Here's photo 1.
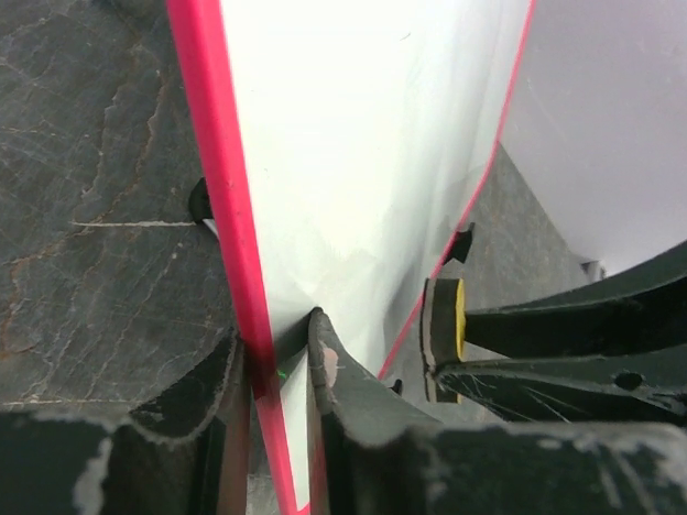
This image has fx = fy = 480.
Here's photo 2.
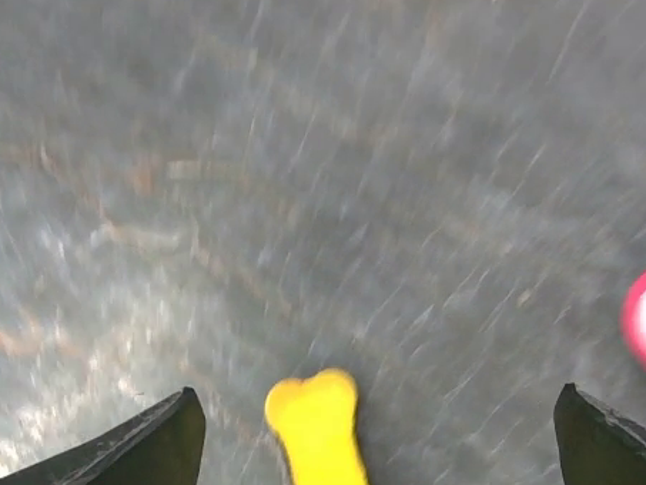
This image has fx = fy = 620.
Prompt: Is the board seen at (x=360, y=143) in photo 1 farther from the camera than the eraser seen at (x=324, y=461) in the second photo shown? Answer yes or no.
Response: no

